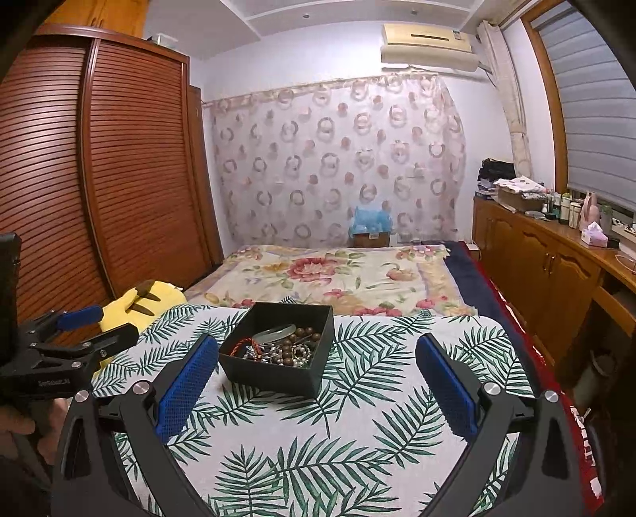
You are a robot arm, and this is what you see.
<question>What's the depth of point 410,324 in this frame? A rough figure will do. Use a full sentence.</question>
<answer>Relative to the camera, point 410,324 sits at a depth of 37 centimetres.</answer>
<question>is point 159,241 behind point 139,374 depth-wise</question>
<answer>Yes</answer>
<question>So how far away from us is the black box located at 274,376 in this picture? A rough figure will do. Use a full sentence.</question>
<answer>From the viewpoint of this photo, the black box located at 274,376 is 26 centimetres away.</answer>
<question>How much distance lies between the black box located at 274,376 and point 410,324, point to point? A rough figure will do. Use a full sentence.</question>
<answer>The distance separating the black box located at 274,376 and point 410,324 is roughly 23 centimetres.</answer>
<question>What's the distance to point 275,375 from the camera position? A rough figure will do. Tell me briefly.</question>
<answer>From the lens, point 275,375 is about 26 centimetres away.</answer>
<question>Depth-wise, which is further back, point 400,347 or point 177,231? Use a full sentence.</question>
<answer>Of point 400,347 and point 177,231, the camera is farther from point 177,231.</answer>
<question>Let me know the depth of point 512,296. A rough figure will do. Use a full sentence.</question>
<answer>The distance from the camera to point 512,296 comes out to 127 centimetres.</answer>
